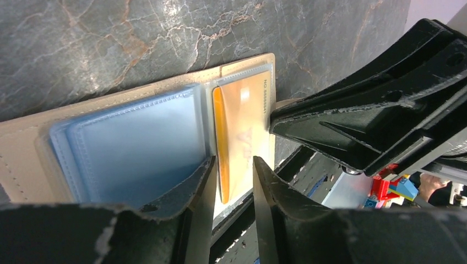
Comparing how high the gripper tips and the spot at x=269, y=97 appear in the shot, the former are lower.
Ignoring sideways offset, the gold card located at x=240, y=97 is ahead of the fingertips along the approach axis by 32 mm.
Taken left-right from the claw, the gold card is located 4 mm to the right.
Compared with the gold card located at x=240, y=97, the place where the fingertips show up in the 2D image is lower.
